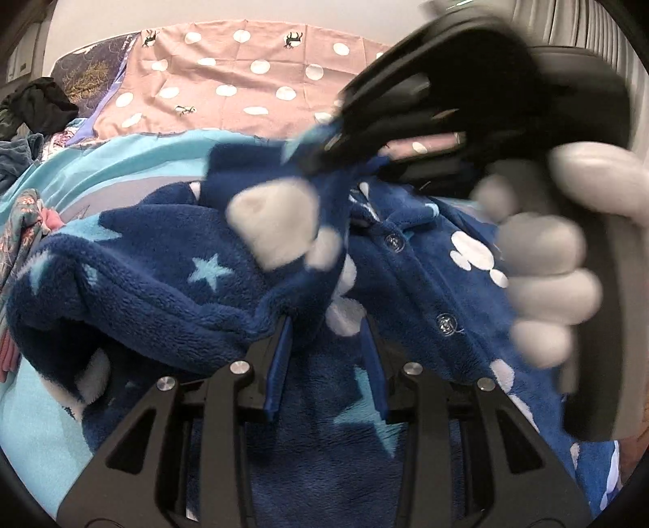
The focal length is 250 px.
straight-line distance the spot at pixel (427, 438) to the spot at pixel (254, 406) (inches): 1.9
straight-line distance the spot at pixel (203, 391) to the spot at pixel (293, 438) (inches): 1.8
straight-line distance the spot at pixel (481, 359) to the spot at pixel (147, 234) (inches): 8.5
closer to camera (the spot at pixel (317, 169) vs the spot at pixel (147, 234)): spot at pixel (147, 234)
